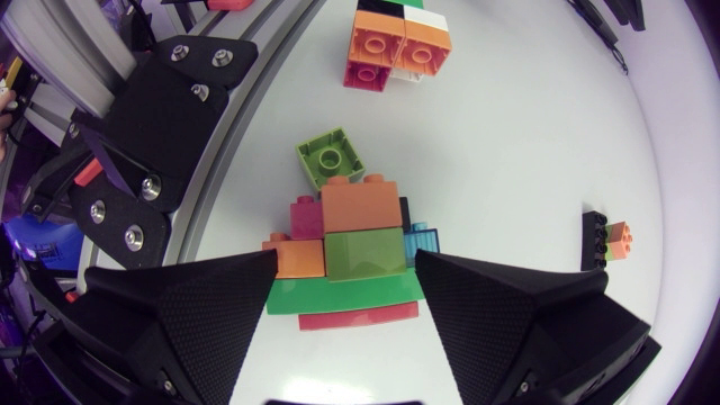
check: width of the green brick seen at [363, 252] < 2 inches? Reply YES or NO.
YES
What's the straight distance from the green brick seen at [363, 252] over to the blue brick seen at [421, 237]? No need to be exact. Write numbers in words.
two inches
